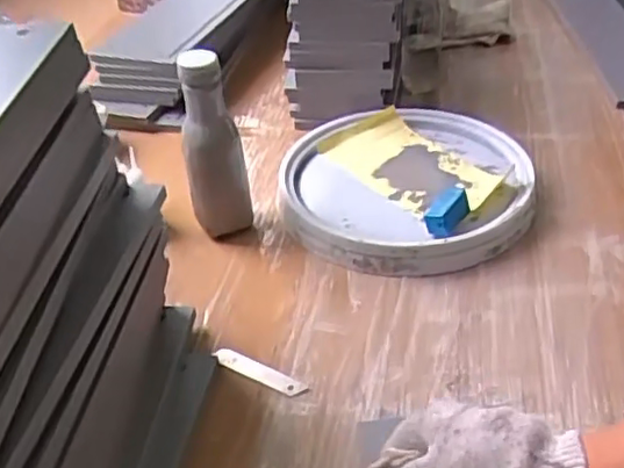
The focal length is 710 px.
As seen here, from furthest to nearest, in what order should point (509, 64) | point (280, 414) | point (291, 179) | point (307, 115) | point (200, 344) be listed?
point (509, 64)
point (307, 115)
point (291, 179)
point (200, 344)
point (280, 414)

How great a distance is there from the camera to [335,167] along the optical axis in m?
0.900

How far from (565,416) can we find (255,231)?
1.325 ft

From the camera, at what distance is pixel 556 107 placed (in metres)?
1.044

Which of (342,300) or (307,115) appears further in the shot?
(307,115)

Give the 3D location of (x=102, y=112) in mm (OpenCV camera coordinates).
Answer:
(-293, -171, 1054)

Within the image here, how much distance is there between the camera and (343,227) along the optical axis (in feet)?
2.593

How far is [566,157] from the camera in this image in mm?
921

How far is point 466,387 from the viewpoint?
61.6 cm

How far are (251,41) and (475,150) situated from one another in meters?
0.631

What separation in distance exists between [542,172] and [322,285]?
34.2 centimetres

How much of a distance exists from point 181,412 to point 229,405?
4.1 cm

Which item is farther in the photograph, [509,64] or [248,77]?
[248,77]

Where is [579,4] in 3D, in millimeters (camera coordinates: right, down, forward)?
(579, -498, 1515)

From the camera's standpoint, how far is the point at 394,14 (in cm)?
93.6

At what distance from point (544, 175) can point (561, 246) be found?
143 mm

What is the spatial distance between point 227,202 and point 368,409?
1.044 feet

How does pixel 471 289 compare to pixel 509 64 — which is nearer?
pixel 471 289

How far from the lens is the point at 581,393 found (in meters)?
0.601

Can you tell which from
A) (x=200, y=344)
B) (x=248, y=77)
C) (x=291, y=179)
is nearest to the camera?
(x=200, y=344)

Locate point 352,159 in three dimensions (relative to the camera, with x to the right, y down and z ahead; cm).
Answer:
(5.3, -9.4, 91.5)

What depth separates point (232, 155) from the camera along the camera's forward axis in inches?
31.58

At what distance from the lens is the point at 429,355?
2.122 ft
